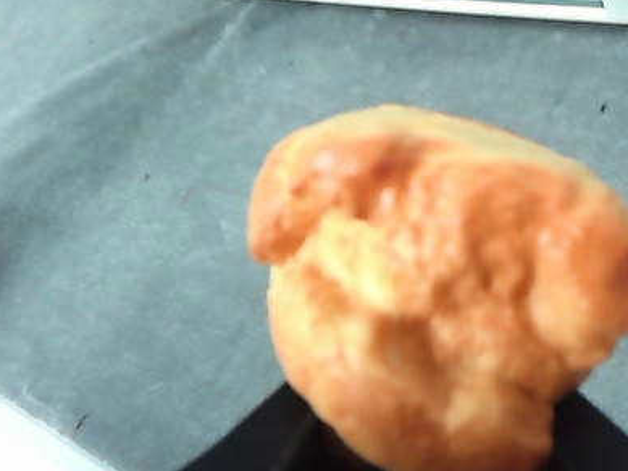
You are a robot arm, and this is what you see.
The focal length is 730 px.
- How far off is the golden-orange bread from whoever took this picture in m? Just the number.
= 0.080
- Give me the width of the golden-orange bread, please. (in m) Just the number.
= 0.046
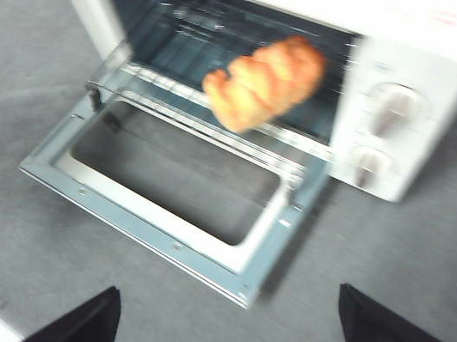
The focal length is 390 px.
- How far off is the bread from whoever took this picture in m? Just the number.
= 0.338
- Give me the width of the bread, please. (in m) Just the number.
= 0.059
